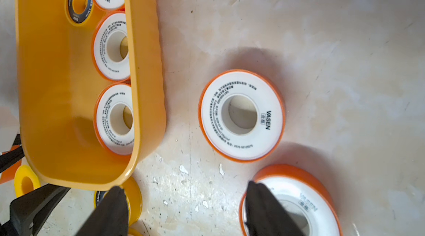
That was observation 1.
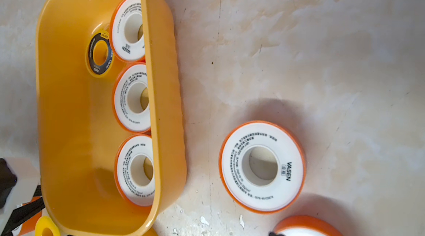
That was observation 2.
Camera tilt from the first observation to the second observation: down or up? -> up
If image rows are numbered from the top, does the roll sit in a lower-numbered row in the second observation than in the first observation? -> no
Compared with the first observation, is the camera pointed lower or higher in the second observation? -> higher
